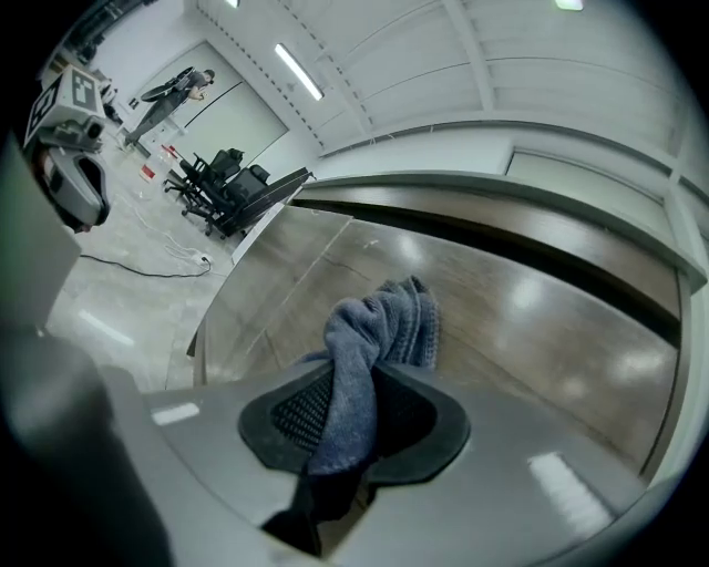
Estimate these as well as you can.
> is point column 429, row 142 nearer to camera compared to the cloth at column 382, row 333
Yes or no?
No
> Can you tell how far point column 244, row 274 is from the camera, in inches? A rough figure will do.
The camera sees point column 244, row 274 at a depth of 15 inches.
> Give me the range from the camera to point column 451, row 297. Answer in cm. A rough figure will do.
Point column 451, row 297 appears at a camera distance of 11 centimeters.
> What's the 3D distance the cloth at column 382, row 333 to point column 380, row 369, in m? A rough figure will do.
distance from the cloth at column 382, row 333 to point column 380, row 369 is roughly 0.02 meters
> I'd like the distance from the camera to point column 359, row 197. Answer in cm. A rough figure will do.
In camera coordinates, point column 359, row 197 has a depth of 25 centimeters.
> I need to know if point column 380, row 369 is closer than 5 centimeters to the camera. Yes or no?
No
